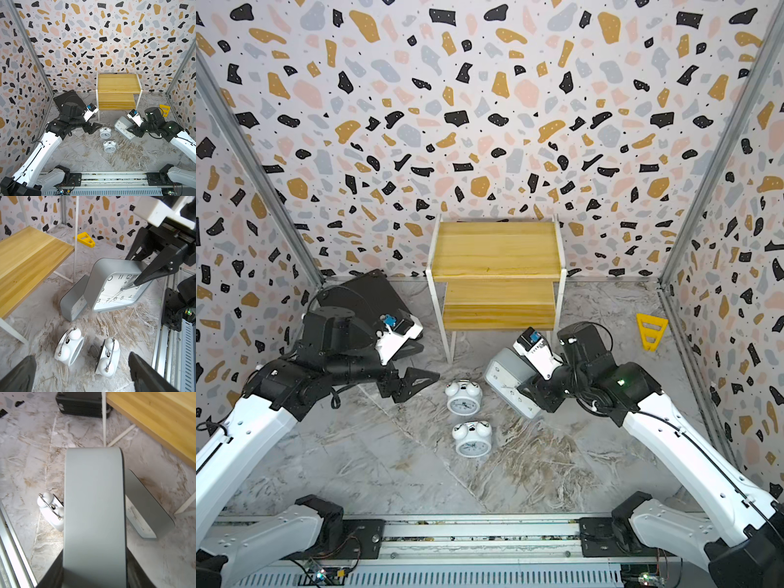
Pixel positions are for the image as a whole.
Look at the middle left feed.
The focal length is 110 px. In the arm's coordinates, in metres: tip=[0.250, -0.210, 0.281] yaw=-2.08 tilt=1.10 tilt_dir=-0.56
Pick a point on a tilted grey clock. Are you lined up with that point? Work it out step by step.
Tilted grey clock: at (114, 290)
Spot straight below the gripper: (73, 376)
Gap right in the image ≈ 0.076 m
Gap up in the image ≈ 0.135 m
Image right, in the arm's axes = (cos(yaw), sin(yaw)) = (cos(-2.08), sin(-2.08)) = (-0.487, -0.873)
Image up, in the arm's axes = (-sin(yaw), cos(yaw)) = (0.873, -0.487)
Move = gap right × image right + gap up × image up = 0.076 × (-0.487, -0.873) + 0.135 × (0.873, -0.487) = (0.081, -0.132) m
Goal = tip + move = (0.250, -0.210) + (0.081, -0.132) = (0.331, -0.342) m
Distance to move = √(0.081² + (-0.132)²) = 0.155 m
Lined up (within 0.02 m)? 0.155 ≥ 0.02, so no
